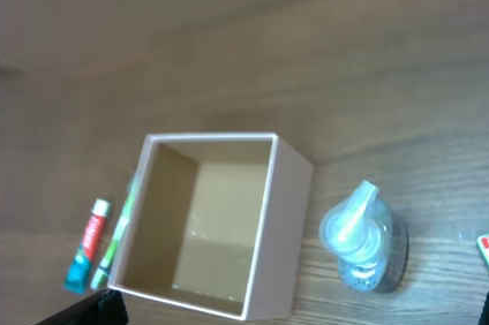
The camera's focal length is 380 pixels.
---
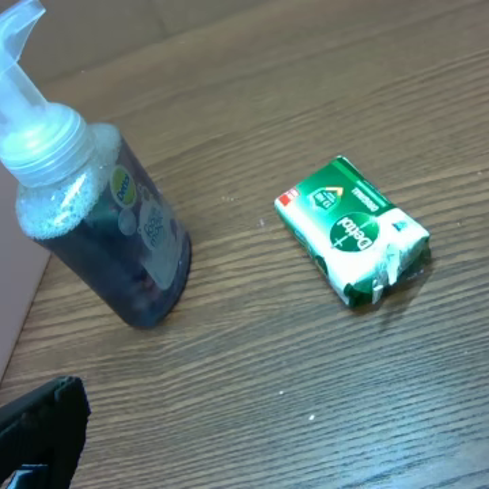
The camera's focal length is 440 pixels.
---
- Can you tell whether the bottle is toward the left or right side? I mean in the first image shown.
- Right.
